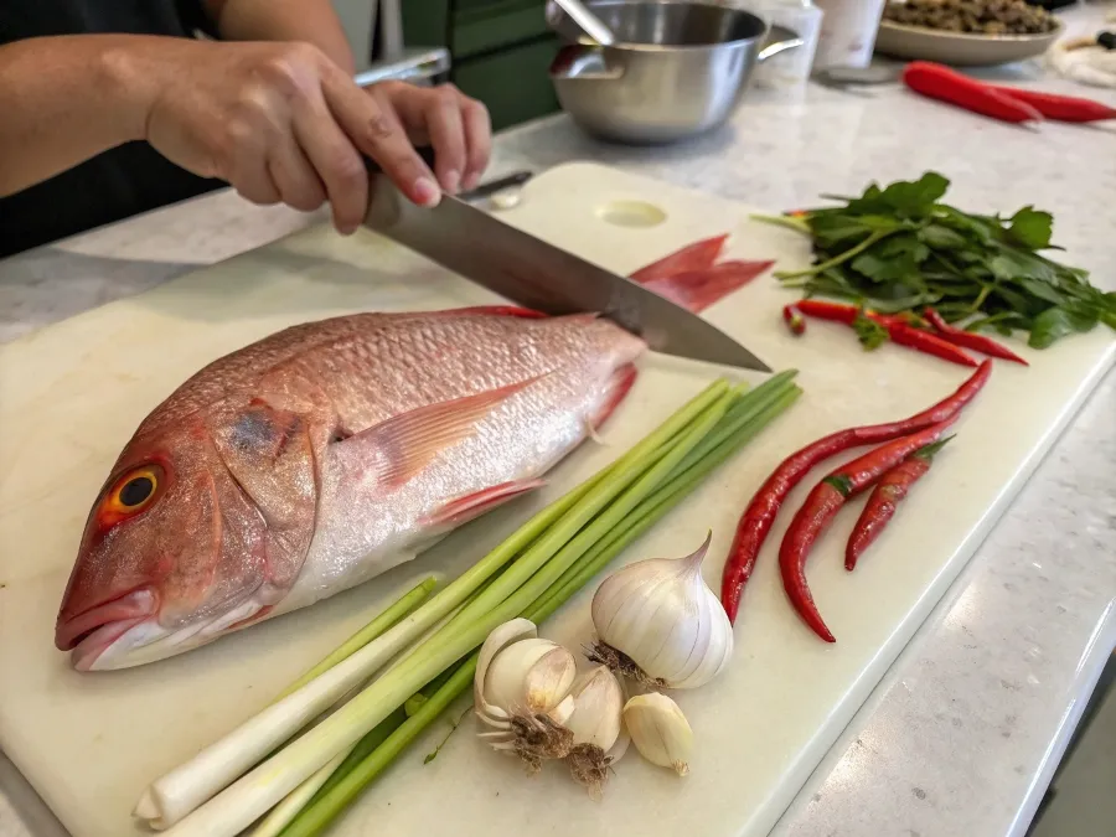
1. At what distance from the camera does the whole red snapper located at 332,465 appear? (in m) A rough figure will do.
0.38 metres
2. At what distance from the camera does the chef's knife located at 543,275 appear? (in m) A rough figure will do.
0.53 metres
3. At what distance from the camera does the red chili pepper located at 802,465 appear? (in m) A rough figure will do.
0.44 metres
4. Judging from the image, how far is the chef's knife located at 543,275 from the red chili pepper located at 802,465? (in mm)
159 millimetres
